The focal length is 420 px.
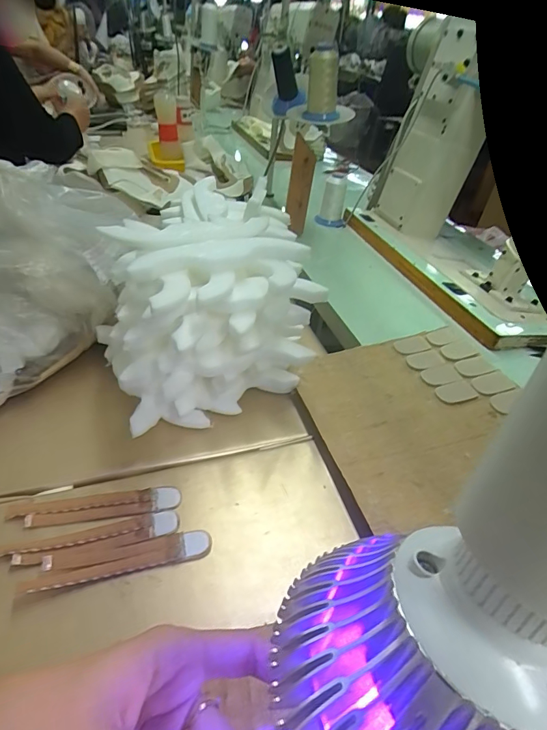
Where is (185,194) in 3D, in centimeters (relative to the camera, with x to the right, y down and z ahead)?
(-15.1, -29.4, 71.9)

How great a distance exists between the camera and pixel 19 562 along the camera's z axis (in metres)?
0.357

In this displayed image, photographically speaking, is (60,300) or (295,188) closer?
(60,300)

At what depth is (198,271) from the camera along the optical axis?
1.490 feet

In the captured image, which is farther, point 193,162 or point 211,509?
point 193,162

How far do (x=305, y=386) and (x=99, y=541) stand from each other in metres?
0.291

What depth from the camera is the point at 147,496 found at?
0.414 metres

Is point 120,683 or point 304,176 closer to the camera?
point 120,683

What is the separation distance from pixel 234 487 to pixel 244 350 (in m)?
0.147

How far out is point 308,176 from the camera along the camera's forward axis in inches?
31.41

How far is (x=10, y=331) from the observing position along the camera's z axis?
1.560 ft

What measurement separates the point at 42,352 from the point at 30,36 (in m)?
1.471

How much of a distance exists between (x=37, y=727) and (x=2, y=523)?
28.6 centimetres

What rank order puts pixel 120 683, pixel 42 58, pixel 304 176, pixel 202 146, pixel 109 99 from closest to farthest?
1. pixel 120 683
2. pixel 304 176
3. pixel 202 146
4. pixel 42 58
5. pixel 109 99

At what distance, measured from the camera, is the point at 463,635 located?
3.44 inches

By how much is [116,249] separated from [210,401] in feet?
0.706

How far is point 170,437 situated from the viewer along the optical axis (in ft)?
1.597

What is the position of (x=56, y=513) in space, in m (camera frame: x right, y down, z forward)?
(-0.204, 0.140, 0.394)

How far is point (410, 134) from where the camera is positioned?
85.8 centimetres

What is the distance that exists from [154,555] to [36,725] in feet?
0.735

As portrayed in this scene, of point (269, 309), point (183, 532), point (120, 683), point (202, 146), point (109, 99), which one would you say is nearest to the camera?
point (120, 683)

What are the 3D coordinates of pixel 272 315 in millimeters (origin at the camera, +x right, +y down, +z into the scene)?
(-1, -57, 477)

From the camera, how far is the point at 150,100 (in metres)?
1.389
